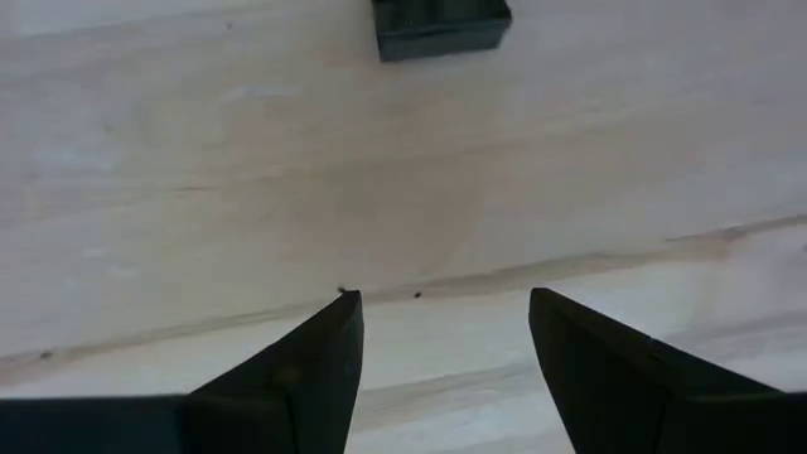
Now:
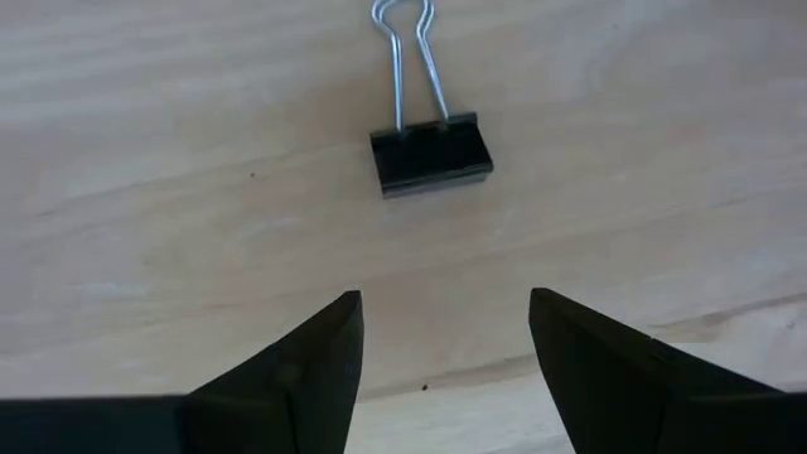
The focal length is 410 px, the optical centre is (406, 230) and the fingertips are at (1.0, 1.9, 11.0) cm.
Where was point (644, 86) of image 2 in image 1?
out of view
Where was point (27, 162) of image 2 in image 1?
out of view
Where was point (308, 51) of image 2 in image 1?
out of view
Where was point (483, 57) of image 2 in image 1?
out of view
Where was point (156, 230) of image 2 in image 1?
[117, 88]
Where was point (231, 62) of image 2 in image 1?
out of view
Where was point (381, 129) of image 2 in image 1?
out of view
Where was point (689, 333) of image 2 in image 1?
[696, 250]
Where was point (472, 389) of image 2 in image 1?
[465, 300]
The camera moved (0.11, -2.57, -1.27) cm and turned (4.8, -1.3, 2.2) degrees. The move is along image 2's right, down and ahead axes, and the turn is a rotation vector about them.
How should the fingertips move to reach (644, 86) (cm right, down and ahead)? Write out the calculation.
In image 1: out of view, so can't triangulate
Depth ~ 12.6 cm
Right of the camera = (x - centre x) * depth / focal length = (644 - 406) * 12.6 / 410 = 7.3 cm
Down from the camera = (y - centre y) * depth / focal length = (86 - 230) * 12.6 / 410 = -4.4 cm
Offset = (right, down, depth) - fingertips = (7.3, -4.4, 12.6) - (1.0, 1.9, 11.0) = (6.3, -6.3, 1.6) cm
Between the fingers? no
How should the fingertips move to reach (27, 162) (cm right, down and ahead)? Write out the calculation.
In image 1: out of view, so can't triangulate
Depth ~ 11.2 cm
Right of the camera ~ -10.5 cm
Down from the camera ~ -1.9 cm
Offset = (right, down, depth) - fingertips = (-10.5, -1.9, 11.2) - (1.0, 1.9, 11.0) = (-11.5, -3.8, 0.2) cm
Between the fingers? no
